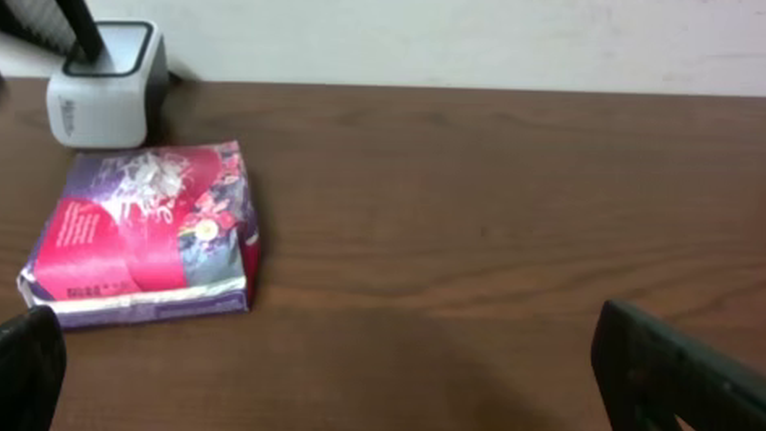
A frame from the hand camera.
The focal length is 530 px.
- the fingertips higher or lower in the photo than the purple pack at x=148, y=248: lower
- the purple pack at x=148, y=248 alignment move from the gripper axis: left: 0.09 m / down: 0.09 m
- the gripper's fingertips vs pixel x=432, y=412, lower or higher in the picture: higher
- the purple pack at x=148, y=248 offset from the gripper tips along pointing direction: 0.17 m
